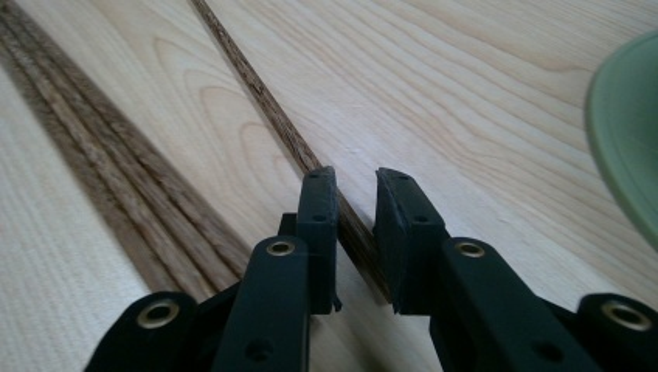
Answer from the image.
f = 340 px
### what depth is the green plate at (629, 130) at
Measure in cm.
12.5 cm

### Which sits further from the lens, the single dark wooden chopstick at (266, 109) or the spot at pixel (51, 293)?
The single dark wooden chopstick at (266, 109)

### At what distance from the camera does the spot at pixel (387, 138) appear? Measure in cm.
13.1 cm

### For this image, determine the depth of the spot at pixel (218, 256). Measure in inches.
4.1 in

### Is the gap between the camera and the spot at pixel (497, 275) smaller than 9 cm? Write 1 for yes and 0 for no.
1

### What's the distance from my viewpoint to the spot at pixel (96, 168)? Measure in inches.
4.8 in

